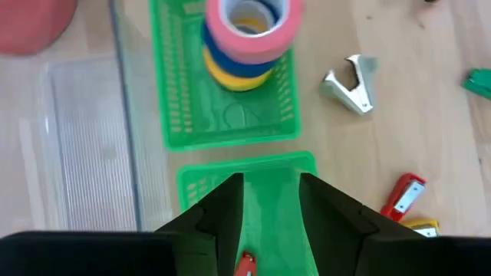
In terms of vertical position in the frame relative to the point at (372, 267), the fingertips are further up.
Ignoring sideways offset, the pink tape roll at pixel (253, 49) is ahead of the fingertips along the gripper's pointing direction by 8 cm.
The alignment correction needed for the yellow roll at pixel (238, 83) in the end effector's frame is 2 cm left and 3 cm up.
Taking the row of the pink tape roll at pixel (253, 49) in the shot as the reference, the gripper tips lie below it.
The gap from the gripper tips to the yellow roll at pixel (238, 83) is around 12 cm.
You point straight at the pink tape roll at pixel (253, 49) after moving 1 cm left and 6 cm up.
